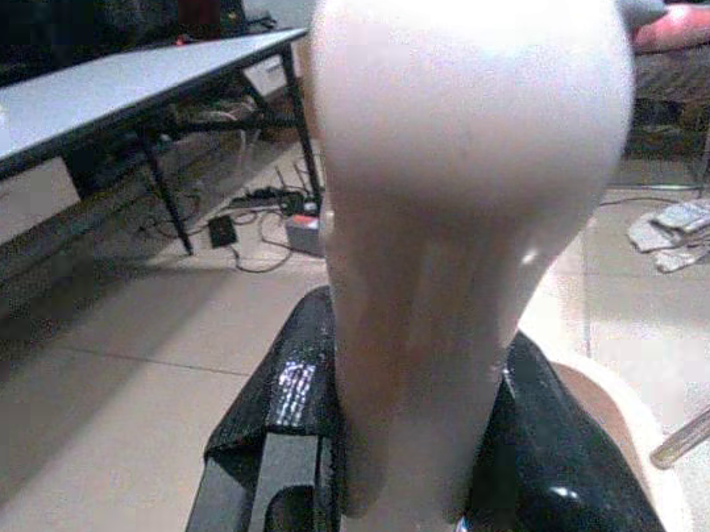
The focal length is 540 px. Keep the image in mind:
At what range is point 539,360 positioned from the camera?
75mm

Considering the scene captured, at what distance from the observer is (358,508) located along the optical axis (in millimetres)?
73

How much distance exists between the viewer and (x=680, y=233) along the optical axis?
130.1cm

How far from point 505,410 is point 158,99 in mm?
914

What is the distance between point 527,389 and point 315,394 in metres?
0.027

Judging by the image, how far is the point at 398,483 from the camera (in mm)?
67

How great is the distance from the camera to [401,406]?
2.32 inches

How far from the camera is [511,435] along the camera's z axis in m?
0.065

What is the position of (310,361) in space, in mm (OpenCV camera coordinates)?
(-6, 12, 69)

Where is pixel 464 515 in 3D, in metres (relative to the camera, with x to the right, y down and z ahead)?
(0.016, 0.037, 0.080)

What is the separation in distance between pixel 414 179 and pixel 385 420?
0.027 m

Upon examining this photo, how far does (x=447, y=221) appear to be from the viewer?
0.190 ft

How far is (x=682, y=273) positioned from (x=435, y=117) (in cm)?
140.8

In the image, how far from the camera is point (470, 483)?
0.242 ft

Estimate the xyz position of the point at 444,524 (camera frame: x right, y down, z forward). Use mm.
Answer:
(13, 38, 78)

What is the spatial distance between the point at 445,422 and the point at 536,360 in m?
0.020

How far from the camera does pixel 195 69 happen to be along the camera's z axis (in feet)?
3.313

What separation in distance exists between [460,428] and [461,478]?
12 millimetres
